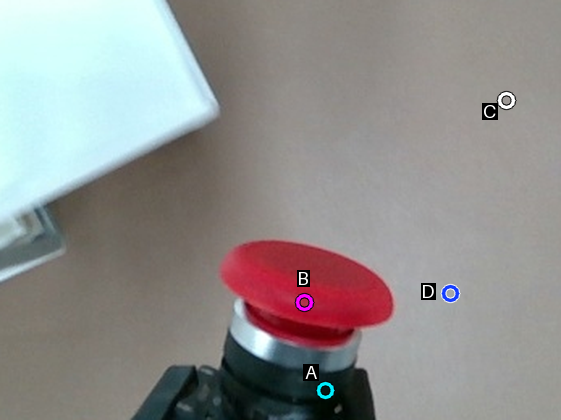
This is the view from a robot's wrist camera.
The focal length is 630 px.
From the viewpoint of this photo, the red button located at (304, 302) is 13.0 centimeters away.
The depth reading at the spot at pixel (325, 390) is 13.6 centimeters.
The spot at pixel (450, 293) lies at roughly 43.2 centimeters from the camera.
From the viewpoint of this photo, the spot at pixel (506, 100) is 42.4 centimeters away.
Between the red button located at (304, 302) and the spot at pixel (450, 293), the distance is 32.5 centimeters.
